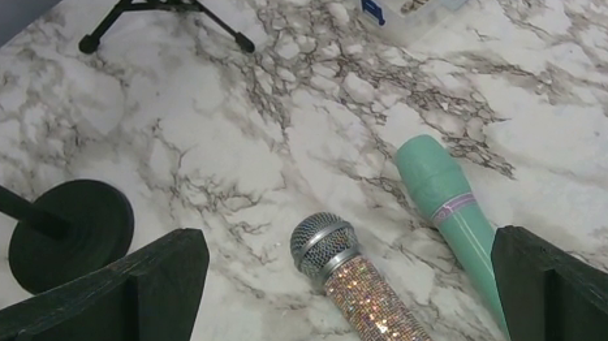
1. Is the teal microphone farther from the left or right edge of the photo?
left
2. To retreat from the teal microphone, should a gripper at the image's centre head right or left in the picture?
left
